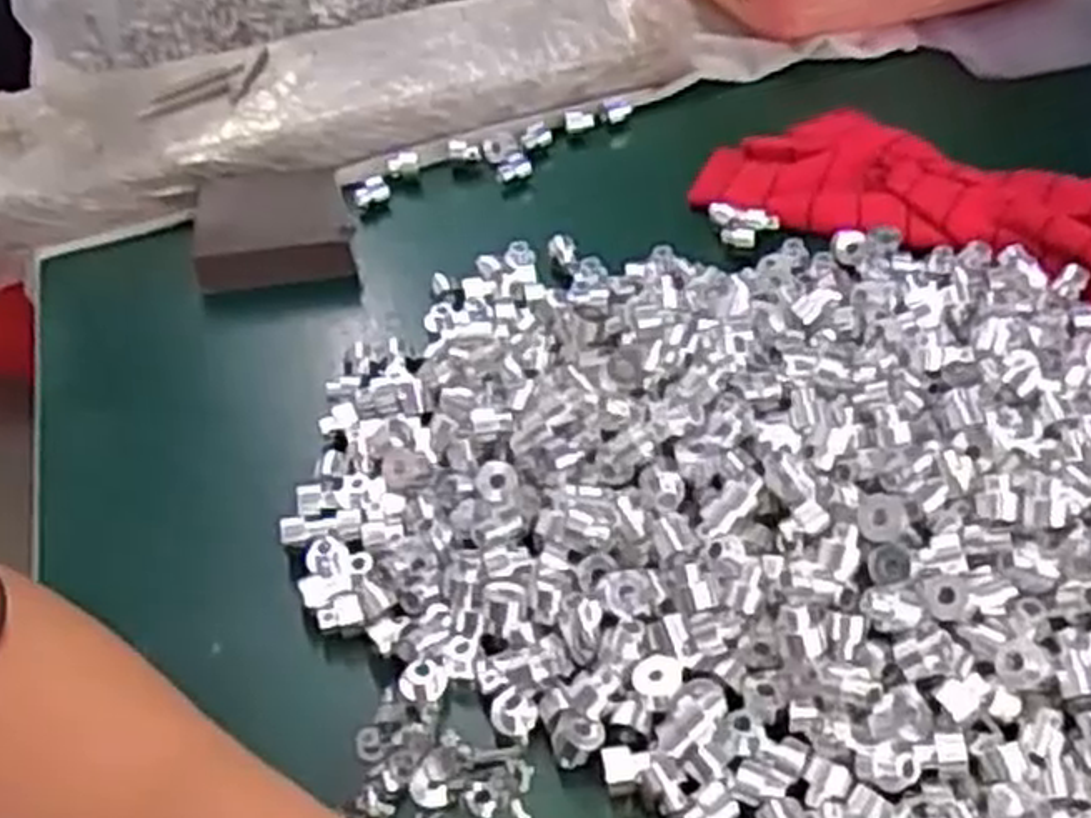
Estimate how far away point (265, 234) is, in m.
0.64
